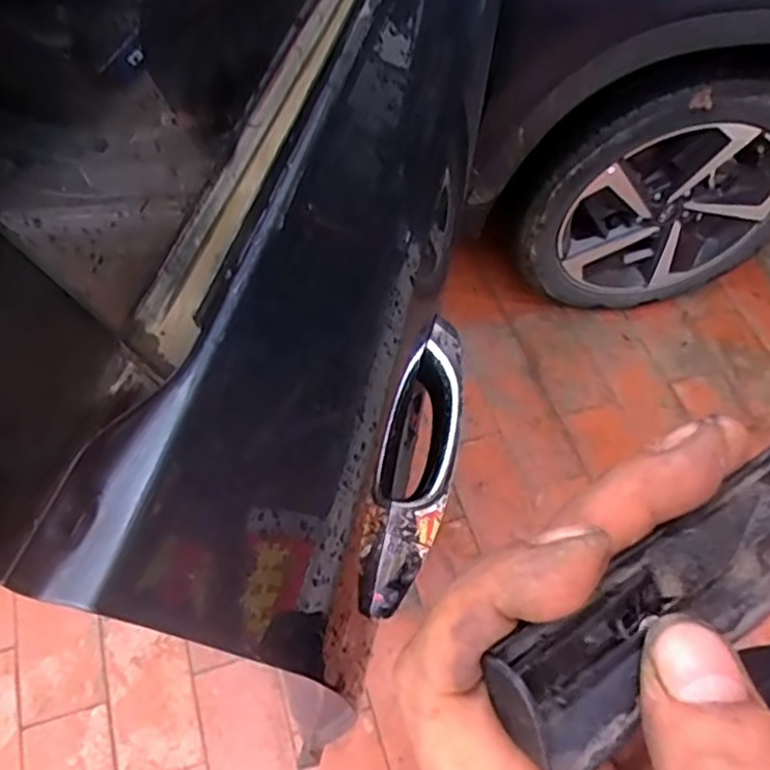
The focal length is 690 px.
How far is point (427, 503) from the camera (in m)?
0.423
